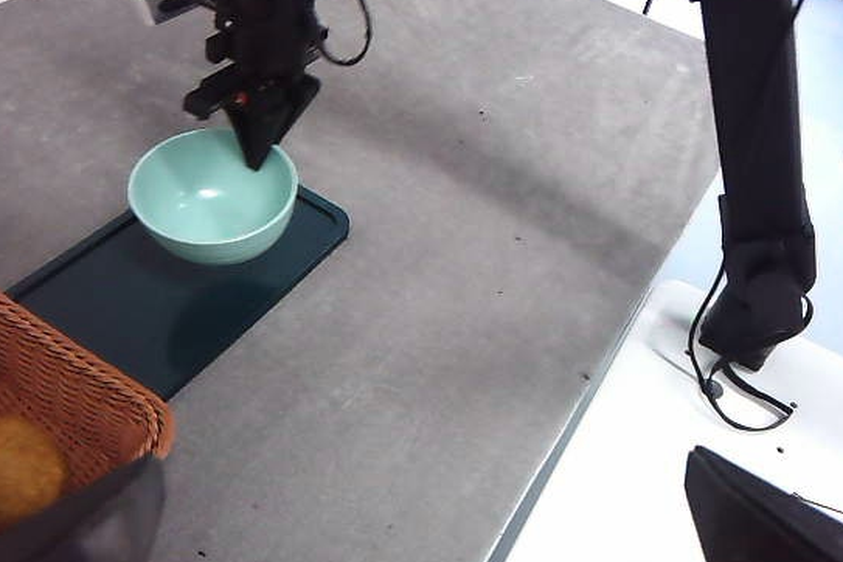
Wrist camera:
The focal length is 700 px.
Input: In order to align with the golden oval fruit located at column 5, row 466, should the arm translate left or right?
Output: left
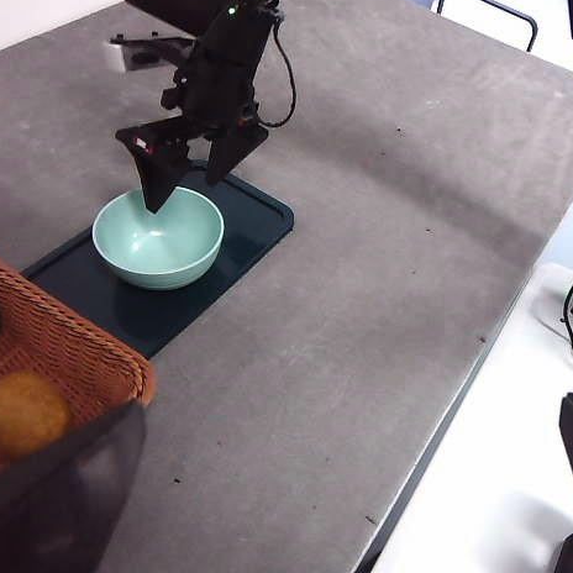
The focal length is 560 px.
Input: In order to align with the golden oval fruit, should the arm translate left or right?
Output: left
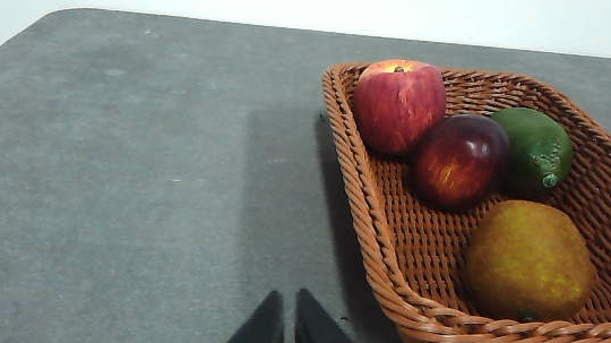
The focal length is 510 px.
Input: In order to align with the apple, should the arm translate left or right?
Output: right
